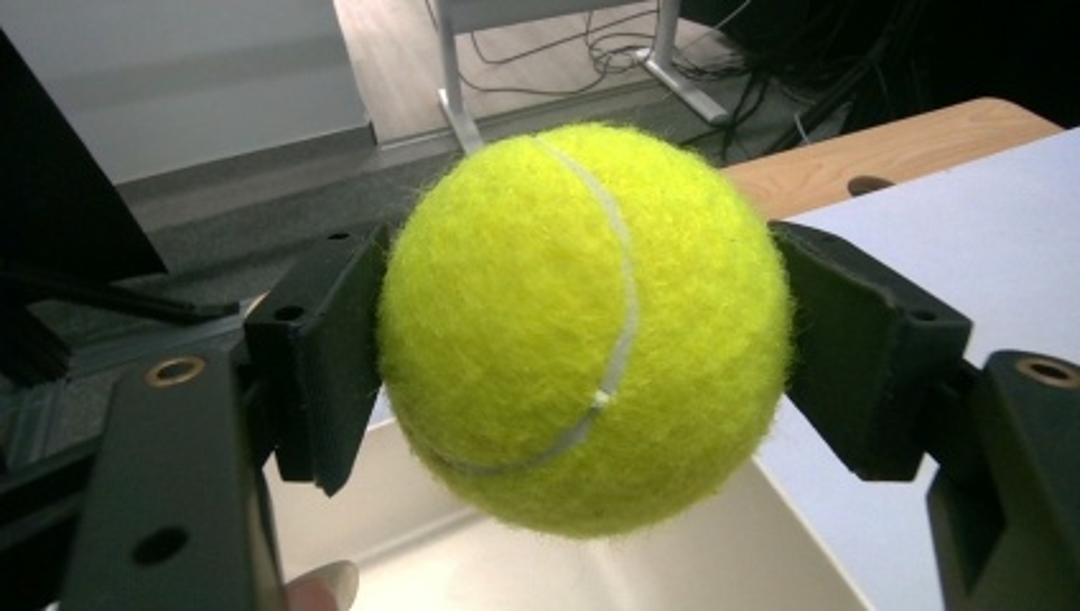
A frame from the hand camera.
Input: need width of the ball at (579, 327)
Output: 6.9 cm
